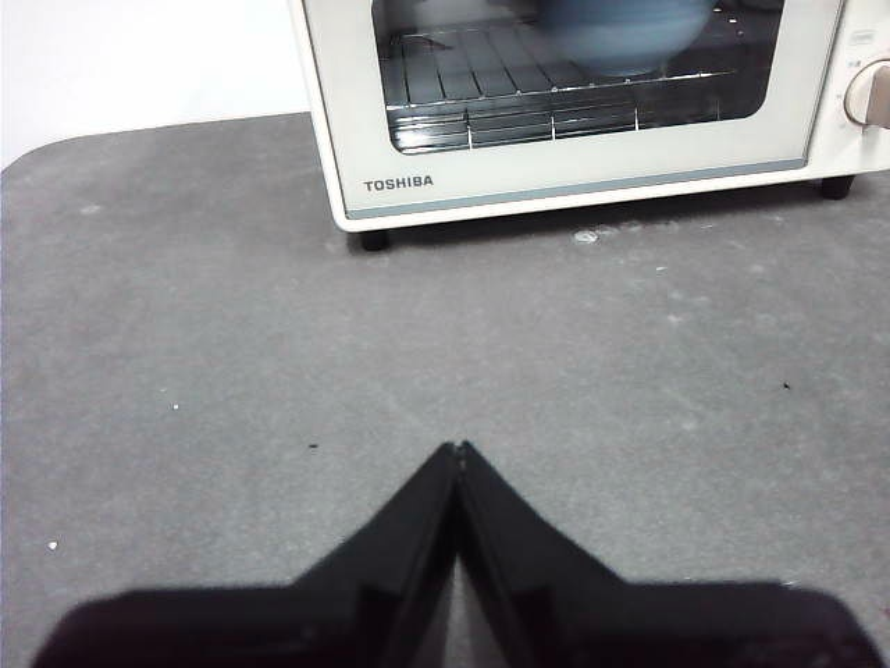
Question: Relative to the gripper, how far over to the left or right is the blue bowl at column 619, row 38?
Answer: Right: 3.6 inches

Question: How far to go forward till I'm level with the blue bowl at column 619, row 38?
Answer: 11.5 inches

